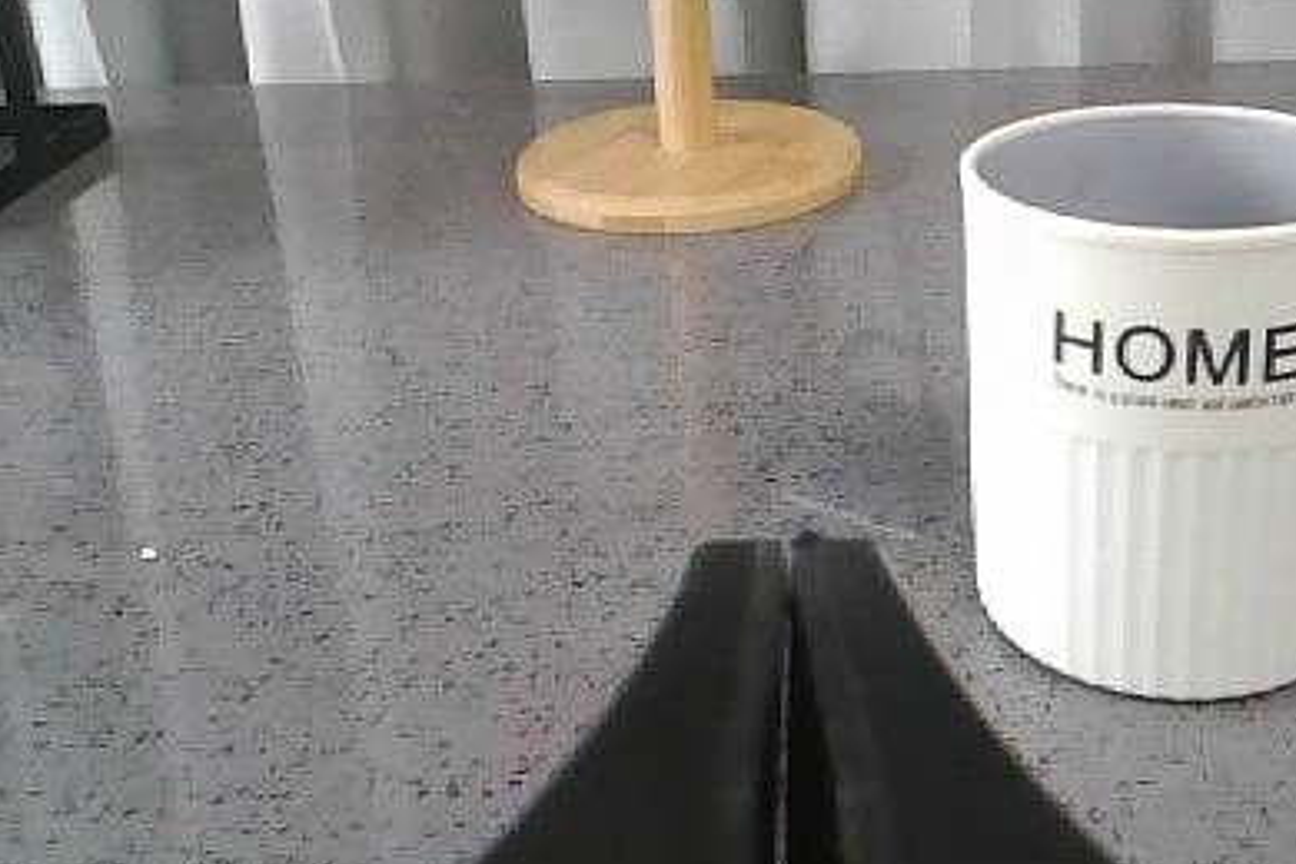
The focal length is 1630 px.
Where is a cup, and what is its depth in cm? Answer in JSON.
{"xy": [1191, 397], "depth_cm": 28.7}
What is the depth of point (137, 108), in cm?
74.7
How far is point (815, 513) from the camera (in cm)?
39.0
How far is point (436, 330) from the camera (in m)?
0.500
